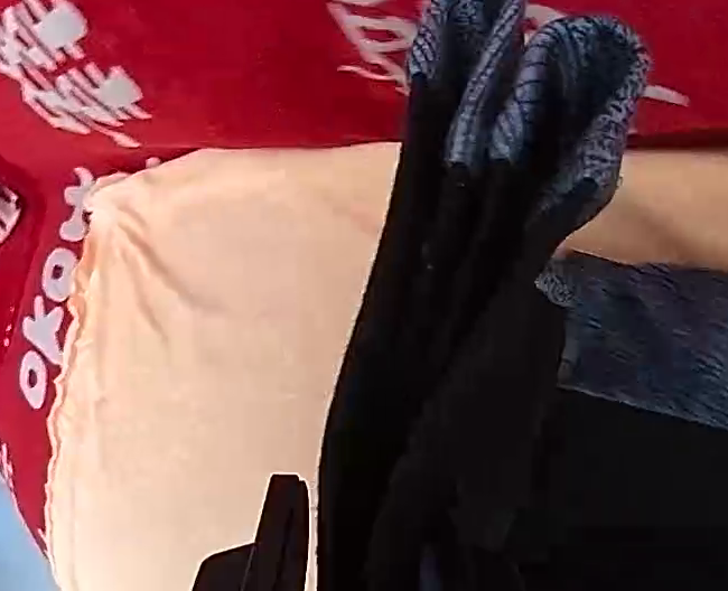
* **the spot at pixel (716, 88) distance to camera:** 21.7 cm
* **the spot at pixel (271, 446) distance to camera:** 43.3 cm
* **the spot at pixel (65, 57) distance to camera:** 44.3 cm
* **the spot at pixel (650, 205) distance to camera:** 27.8 cm
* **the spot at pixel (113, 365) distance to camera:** 59.9 cm
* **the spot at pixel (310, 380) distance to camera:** 42.1 cm
